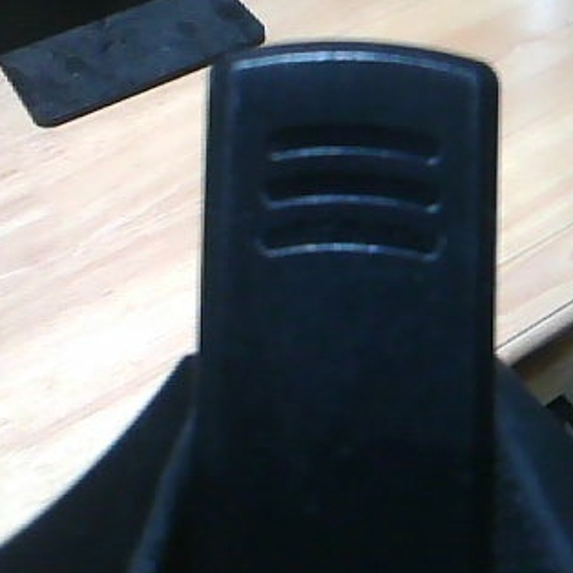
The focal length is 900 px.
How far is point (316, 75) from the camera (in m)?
0.10
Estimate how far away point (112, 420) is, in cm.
44.1
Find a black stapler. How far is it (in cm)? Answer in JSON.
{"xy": [347, 336], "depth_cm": 9.2}
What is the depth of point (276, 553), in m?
0.07
